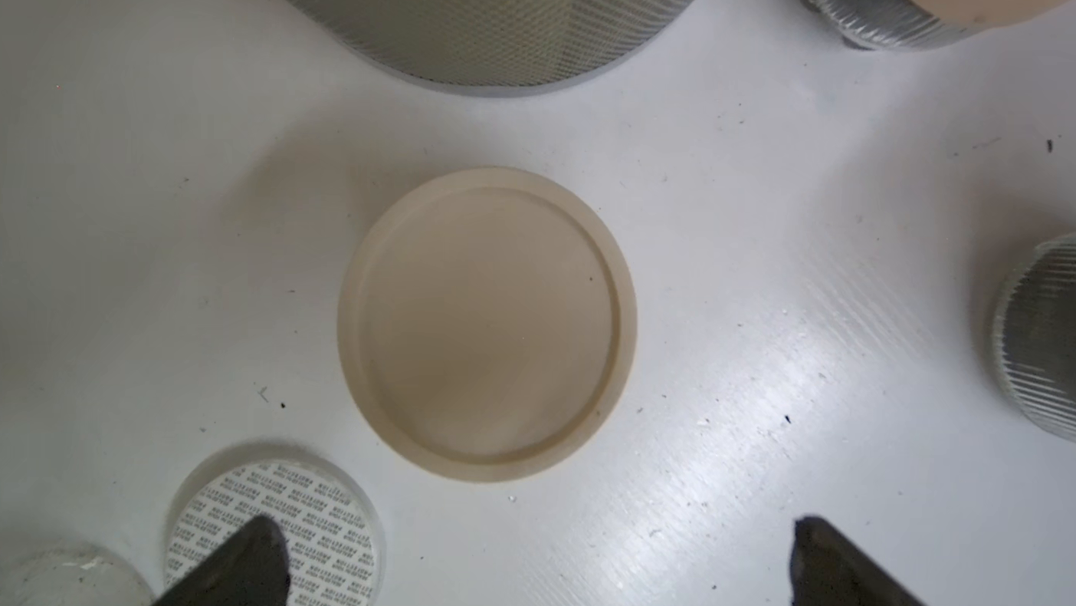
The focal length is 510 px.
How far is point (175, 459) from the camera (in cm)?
21.1
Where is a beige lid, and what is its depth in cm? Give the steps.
Position in the image: (488, 291)
Endpoints: (487, 168), (487, 480)
Size in pixels = 480 - 168 = 312 px
Actual size: about 7.7 cm
Depth = focal length * actual size / size in pixels = 510 * 7.7 / 312 = 12.6 cm
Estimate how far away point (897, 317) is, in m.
0.221
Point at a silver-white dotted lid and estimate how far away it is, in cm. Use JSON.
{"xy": [319, 509], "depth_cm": 21.4}
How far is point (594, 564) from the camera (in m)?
0.219
